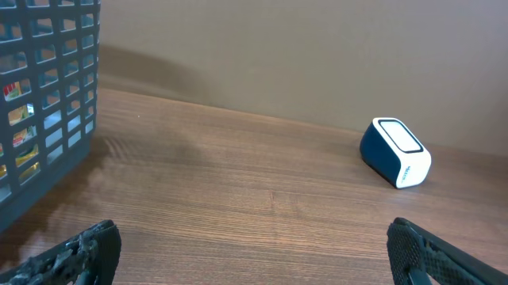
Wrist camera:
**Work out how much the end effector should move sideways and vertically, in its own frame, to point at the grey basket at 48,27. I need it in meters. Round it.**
left by 0.19 and up by 0.06

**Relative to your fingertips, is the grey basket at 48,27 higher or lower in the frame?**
higher

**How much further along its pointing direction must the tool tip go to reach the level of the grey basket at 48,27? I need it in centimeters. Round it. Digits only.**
19

